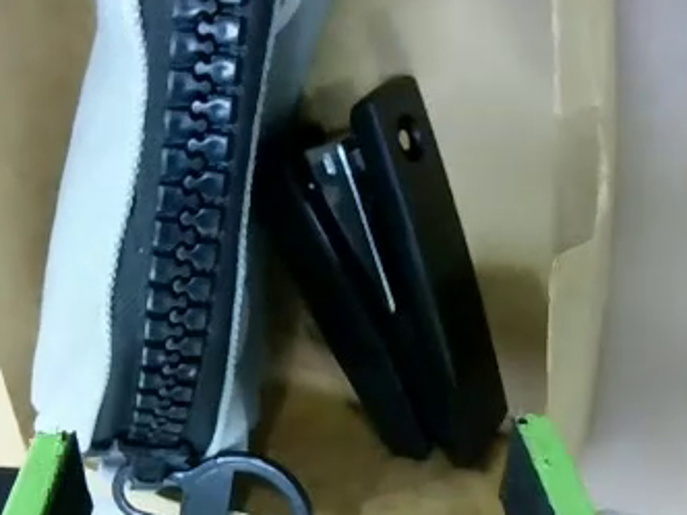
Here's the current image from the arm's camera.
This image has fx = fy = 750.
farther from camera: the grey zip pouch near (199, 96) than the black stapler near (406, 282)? No
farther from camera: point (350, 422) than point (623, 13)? Yes
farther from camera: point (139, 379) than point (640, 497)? No
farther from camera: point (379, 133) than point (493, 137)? No
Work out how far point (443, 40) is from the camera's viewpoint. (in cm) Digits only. 22.2
